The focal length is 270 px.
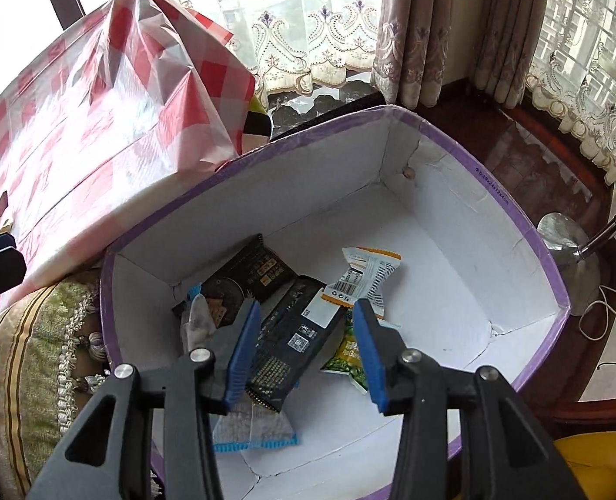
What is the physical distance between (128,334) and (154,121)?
0.19 metres

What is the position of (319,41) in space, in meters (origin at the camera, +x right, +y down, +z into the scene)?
(0.041, -0.752, 0.754)

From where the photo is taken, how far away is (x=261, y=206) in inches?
10.17

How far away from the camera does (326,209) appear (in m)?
0.31

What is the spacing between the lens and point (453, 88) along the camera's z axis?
107.6 centimetres

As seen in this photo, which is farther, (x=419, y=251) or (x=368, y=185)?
(x=368, y=185)

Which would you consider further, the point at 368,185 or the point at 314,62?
the point at 314,62

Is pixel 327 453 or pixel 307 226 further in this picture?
pixel 307 226

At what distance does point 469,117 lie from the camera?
1.10 metres

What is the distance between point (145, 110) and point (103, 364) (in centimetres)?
23.2

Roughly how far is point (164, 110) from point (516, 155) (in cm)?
151.1

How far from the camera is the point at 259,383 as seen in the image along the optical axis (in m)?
0.19

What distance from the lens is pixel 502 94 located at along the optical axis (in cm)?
92.4

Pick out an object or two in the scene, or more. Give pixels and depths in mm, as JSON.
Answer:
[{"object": "white-and-orange packet", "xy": [364, 281], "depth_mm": 244}, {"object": "long black packet", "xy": [292, 345], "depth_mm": 215}, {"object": "green packet", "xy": [345, 358], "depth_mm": 226}, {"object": "black square packet", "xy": [245, 277], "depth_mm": 266}]

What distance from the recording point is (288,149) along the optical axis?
0.702 ft

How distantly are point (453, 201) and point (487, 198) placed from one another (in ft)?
0.14

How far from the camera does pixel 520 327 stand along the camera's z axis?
18.4cm

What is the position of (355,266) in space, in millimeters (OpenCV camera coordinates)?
(44, 16, 248)
